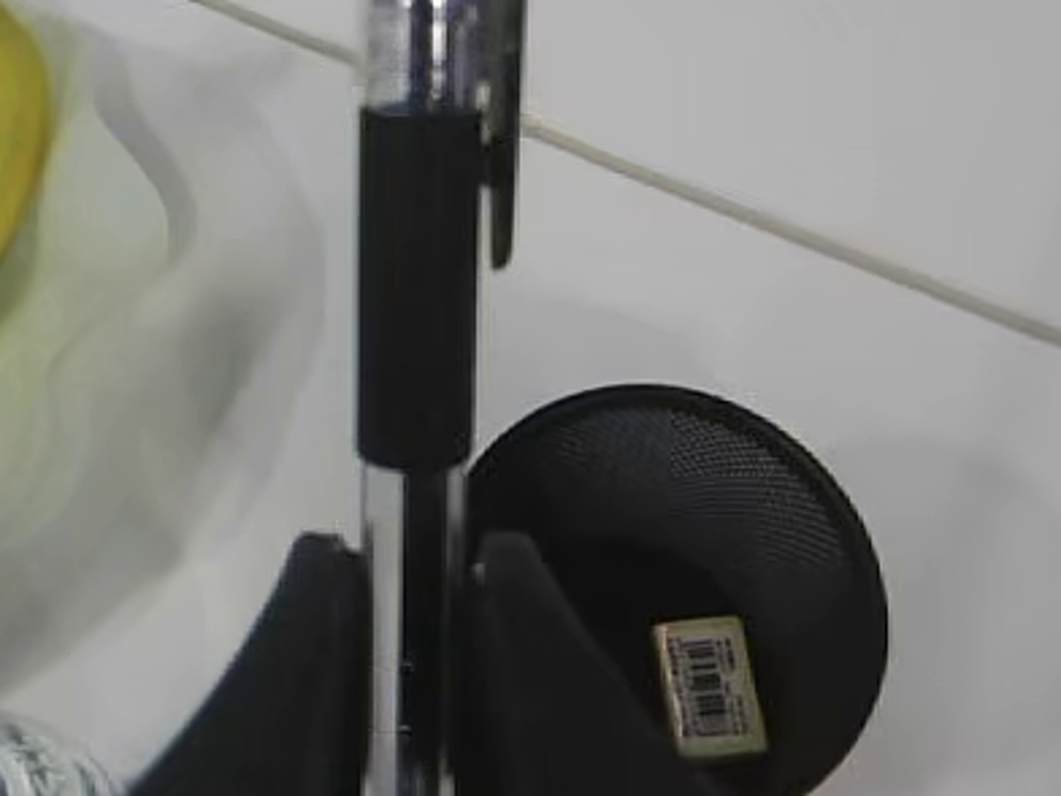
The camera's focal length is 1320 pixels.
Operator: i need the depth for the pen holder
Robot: around 281 mm
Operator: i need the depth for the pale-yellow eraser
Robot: around 323 mm
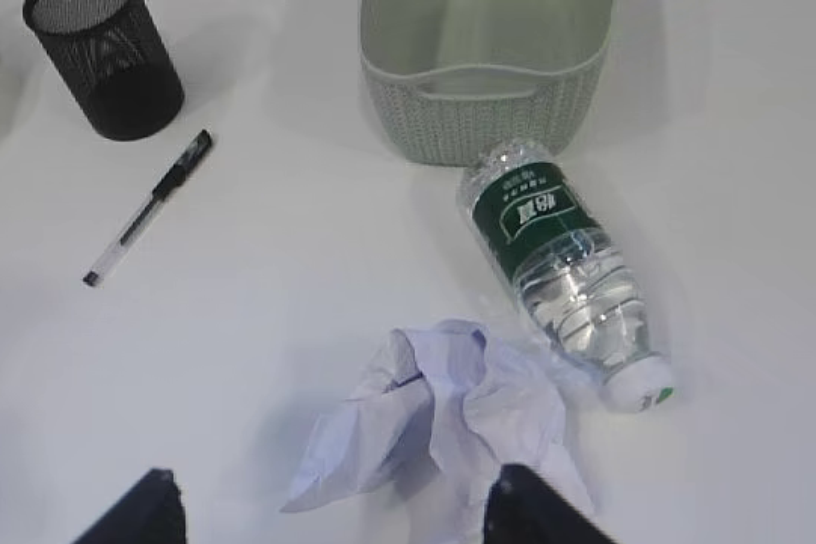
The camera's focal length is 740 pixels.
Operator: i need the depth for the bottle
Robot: around 400 mm
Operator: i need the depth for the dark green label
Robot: around 413 mm
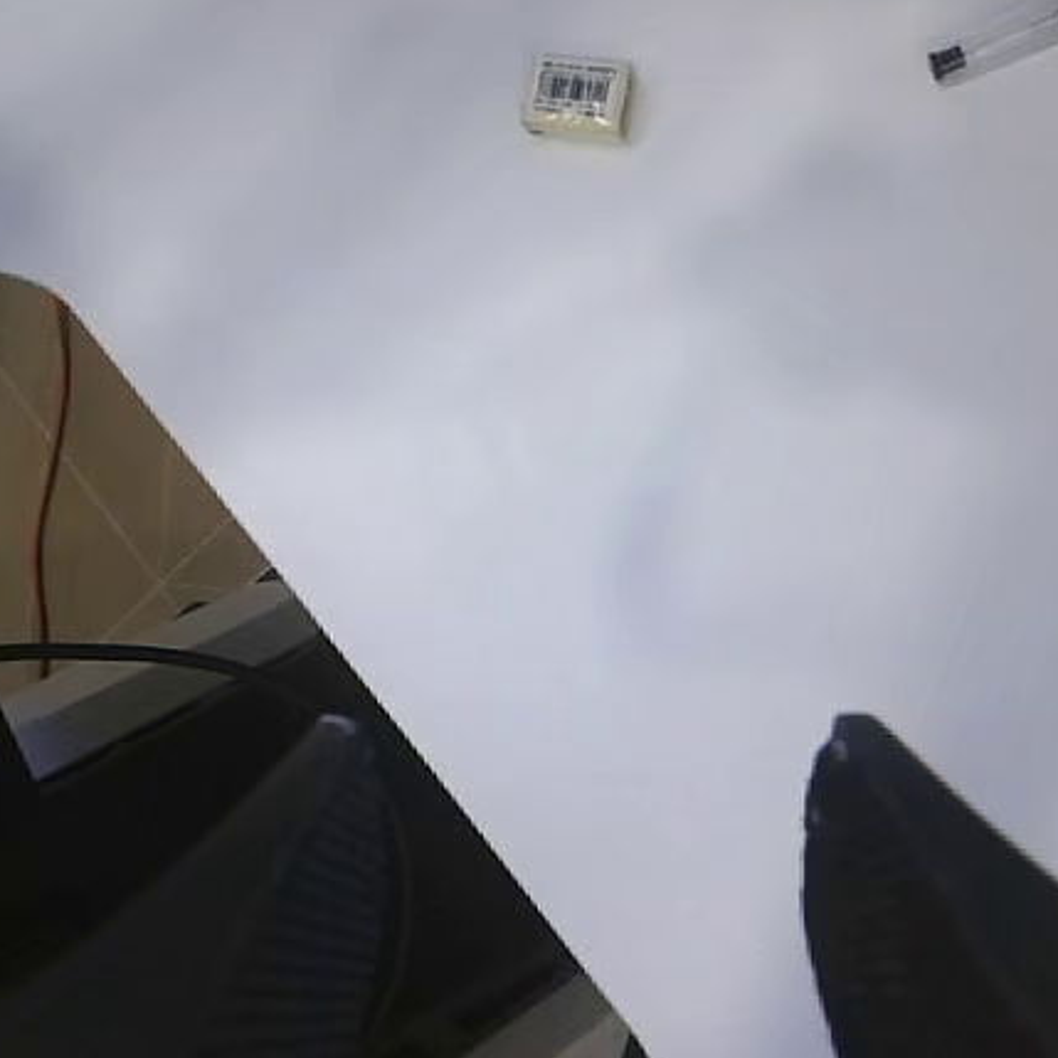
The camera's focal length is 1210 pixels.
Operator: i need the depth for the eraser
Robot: around 377 mm
